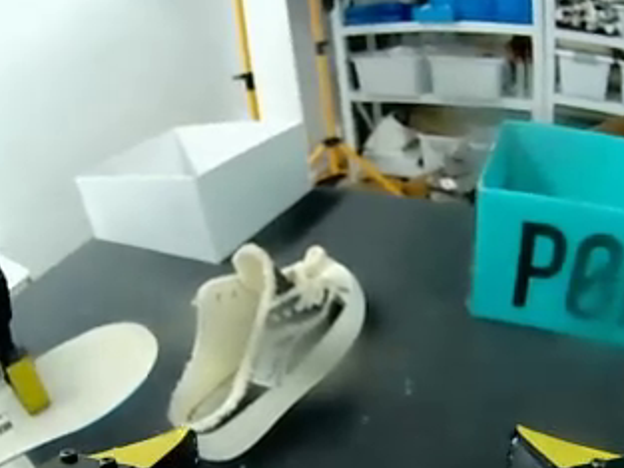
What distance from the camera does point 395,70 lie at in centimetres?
230.9

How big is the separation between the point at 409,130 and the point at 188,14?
1503mm

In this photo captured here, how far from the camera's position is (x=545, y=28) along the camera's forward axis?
1.719m

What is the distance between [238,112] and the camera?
87.62 inches

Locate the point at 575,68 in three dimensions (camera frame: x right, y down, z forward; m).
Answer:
(1.271, -0.882, 1.706)

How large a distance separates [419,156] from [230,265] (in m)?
2.179

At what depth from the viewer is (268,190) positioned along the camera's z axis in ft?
2.376

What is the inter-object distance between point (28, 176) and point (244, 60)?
3.210 ft

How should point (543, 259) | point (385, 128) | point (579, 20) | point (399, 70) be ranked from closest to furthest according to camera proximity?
point (543, 259) → point (579, 20) → point (399, 70) → point (385, 128)

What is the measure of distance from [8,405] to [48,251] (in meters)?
1.501

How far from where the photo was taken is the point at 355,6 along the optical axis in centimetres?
230.2

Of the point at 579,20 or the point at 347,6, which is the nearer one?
the point at 579,20

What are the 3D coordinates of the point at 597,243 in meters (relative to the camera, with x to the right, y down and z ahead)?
(0.262, 0.002, 0.328)

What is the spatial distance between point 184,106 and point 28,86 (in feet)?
2.622

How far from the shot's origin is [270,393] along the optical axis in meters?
0.353

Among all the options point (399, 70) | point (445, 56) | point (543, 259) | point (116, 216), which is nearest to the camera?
point (543, 259)

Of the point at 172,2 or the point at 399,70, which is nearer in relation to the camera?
the point at 172,2

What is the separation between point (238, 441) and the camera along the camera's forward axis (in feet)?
1.081

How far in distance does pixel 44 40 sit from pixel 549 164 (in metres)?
1.727

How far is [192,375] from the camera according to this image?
14.25 inches

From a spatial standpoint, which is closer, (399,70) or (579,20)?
(579,20)

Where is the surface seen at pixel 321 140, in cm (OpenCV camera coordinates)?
(5.5, -59.3, 262.9)

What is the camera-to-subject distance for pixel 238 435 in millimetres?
328
